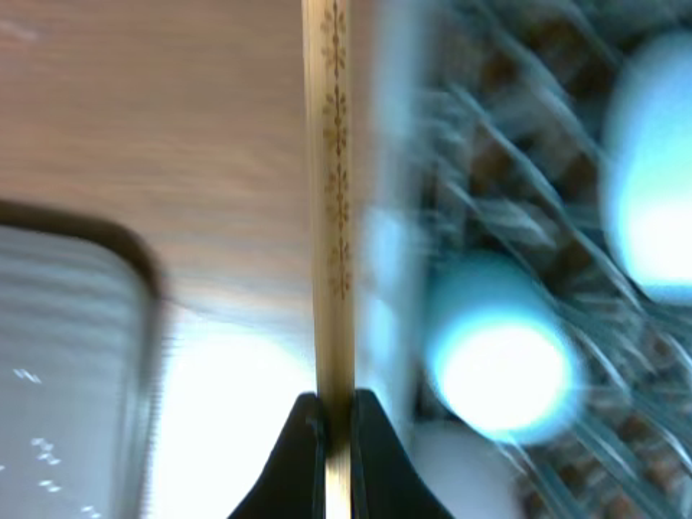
How far away from the viewer does the surface at (421, 195) sit, in meters?
Answer: It's about 0.275 m away.
Estimate depth: the surface at (201, 202). Measure in meters.
Answer: Roughly 0.287 m from the viewpoint.
What's the distance between the surface at (202, 446) and the surface at (206, 385), in meters?
Answer: The distance is about 0.043 m.
How far back from the lens is the surface at (265, 46), in meters?
Answer: Estimated at 0.274 m.
